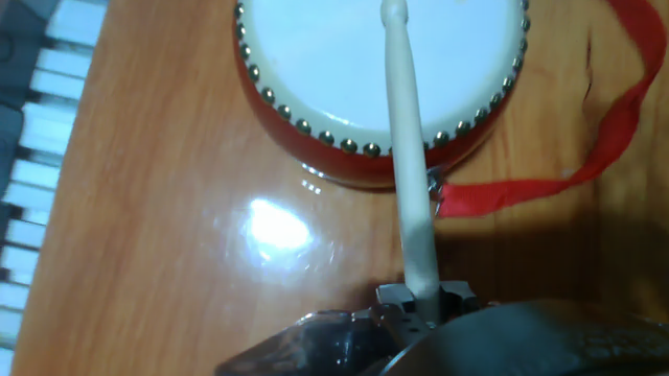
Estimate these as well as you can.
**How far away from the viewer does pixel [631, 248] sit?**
35.4 centimetres

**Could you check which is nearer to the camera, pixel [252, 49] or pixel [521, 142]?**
pixel [252, 49]

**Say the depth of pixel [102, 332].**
34.5 centimetres

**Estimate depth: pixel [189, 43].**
37.3 centimetres

